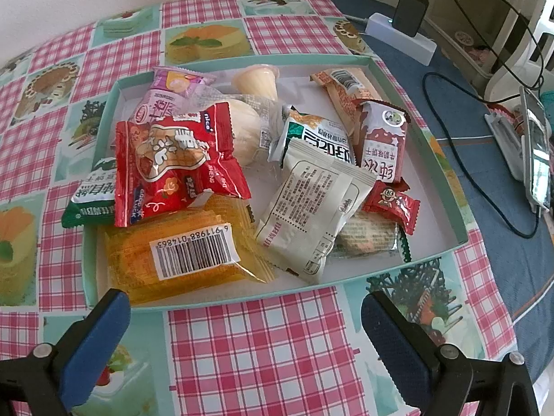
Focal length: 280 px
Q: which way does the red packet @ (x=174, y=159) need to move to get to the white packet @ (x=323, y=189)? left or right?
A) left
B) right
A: B
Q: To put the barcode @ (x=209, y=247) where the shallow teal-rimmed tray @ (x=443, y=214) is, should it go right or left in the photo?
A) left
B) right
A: B
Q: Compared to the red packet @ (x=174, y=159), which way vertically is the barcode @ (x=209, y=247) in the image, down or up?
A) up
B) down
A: B
